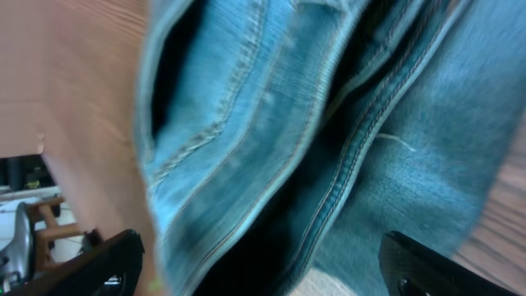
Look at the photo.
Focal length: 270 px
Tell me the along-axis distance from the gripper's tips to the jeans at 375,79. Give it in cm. about 6.8 centimeters
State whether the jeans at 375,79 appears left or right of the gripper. right
